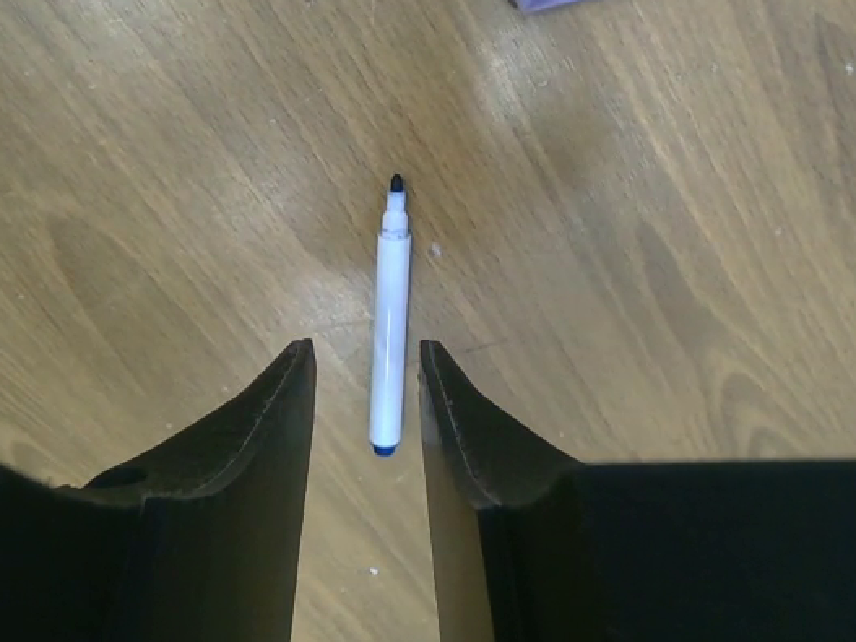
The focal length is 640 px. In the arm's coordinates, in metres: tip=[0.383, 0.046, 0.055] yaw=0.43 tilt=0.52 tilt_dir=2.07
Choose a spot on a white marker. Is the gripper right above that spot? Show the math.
White marker: pixel (395, 239)
Going straight down, the gripper lands at: (373, 299)
Gap right in the picture ≈ 0.007 m
Gap up in the picture ≈ 0.018 m
Picture right, in the arm's axes = (cos(yaw), sin(yaw)) = (cos(0.43), sin(0.43)) = (0.909, 0.417)
Picture up, in the arm's axes = (-sin(yaw), cos(yaw)) = (-0.417, 0.909)
Move = gap right × picture right + gap up × picture up = 0.007 × (0.909, 0.417) + 0.018 × (-0.417, 0.909) = (-0.001, 0.019) m
Goal = tip + move = (0.383, 0.046) + (-0.001, 0.019) = (0.382, 0.065) m
Distance to move = √((-0.001)² + 0.019²) = 0.019 m
Lined up (within 0.02 m)? 0.019 < 0.02, so yes
